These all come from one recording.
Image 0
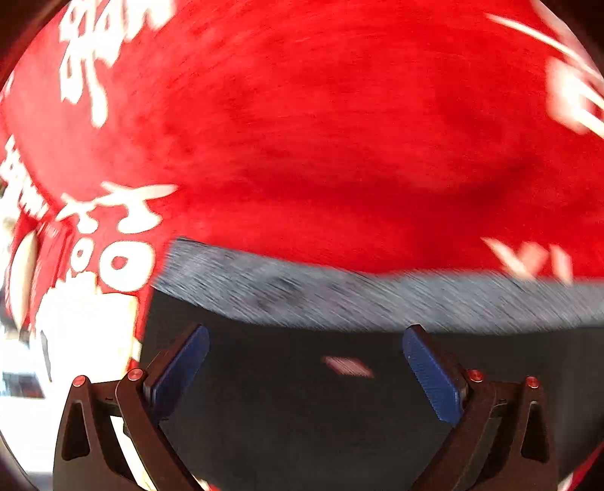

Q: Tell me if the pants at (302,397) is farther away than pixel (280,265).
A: Nope
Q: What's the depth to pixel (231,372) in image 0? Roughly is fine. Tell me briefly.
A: The camera depth at pixel (231,372) in image 0 is 141 mm.
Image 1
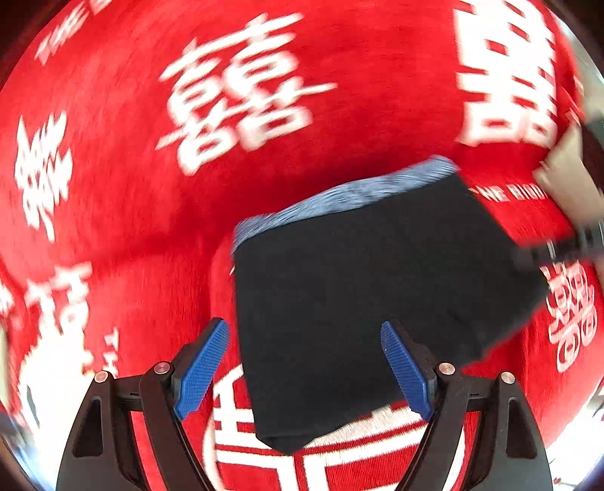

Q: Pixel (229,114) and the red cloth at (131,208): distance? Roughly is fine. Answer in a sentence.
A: The estimated distance from the red cloth at (131,208) to pixel (229,114) is 179 mm.
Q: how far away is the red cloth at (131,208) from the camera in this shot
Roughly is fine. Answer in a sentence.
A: From where the picture was taken, the red cloth at (131,208) is about 248 mm away.
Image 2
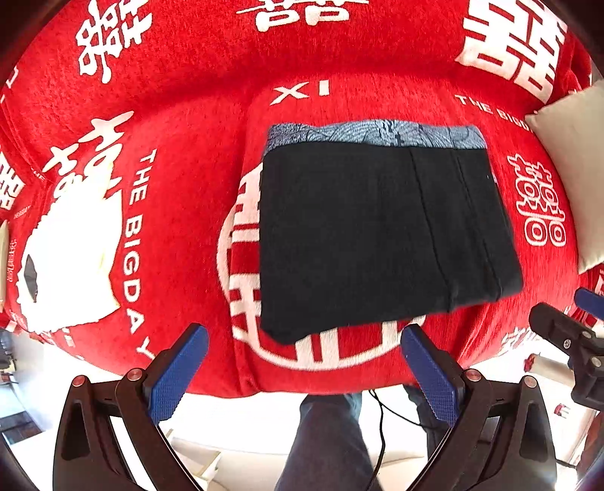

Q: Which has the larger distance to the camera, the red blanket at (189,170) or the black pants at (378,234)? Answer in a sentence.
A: Between the red blanket at (189,170) and the black pants at (378,234), the one lying at greater depth is the red blanket.
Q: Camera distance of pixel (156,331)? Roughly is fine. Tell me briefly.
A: The range from the camera to pixel (156,331) is 255 mm.
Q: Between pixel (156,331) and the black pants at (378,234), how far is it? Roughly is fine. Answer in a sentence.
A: In the real scene, the black pants at (378,234) and pixel (156,331) are separated by 290 mm, point to point.
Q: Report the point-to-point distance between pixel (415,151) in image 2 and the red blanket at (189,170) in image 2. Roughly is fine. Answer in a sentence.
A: The direct distance between pixel (415,151) in image 2 and the red blanket at (189,170) in image 2 works out to 294 mm.
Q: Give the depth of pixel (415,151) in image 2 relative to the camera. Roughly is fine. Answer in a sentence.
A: From where the picture was taken, pixel (415,151) in image 2 is about 192 mm away.
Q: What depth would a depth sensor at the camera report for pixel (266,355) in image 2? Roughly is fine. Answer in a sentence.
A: Seen from the camera, pixel (266,355) in image 2 lies at a depth of 260 mm.
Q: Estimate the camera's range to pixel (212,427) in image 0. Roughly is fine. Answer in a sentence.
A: Pixel (212,427) in image 0 appears at a camera distance of 125 mm.
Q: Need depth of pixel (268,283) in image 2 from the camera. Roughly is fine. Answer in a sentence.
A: Along the camera's viewing axis, pixel (268,283) in image 2 is 193 mm out.
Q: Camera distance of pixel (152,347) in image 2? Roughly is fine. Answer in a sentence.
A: Pixel (152,347) in image 2 appears at a camera distance of 253 mm.
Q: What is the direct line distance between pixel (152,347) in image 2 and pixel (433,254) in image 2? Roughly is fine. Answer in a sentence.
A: Measured point to point, pixel (152,347) in image 2 and pixel (433,254) in image 2 are 347 mm apart.
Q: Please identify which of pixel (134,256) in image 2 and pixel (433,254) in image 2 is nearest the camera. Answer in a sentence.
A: Looking at pixel (134,256) in image 2 and pixel (433,254) in image 2, the camera sits closer to pixel (433,254) in image 2.
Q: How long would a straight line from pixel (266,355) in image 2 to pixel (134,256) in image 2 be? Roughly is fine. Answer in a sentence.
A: Going straight from pixel (266,355) in image 2 to pixel (134,256) in image 2 covers 224 mm.
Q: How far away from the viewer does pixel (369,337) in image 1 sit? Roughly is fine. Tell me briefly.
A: Pixel (369,337) in image 1 is at a depth of 187 mm.
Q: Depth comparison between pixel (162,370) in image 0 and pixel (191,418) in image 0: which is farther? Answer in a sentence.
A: Of pixel (162,370) in image 0 and pixel (191,418) in image 0, the more distant from the viewpoint is pixel (191,418) in image 0.
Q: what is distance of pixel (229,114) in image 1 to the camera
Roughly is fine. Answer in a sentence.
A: Pixel (229,114) in image 1 appears at a camera distance of 203 mm.
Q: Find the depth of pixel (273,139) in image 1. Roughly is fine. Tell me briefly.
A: The depth of pixel (273,139) in image 1 is 230 mm.
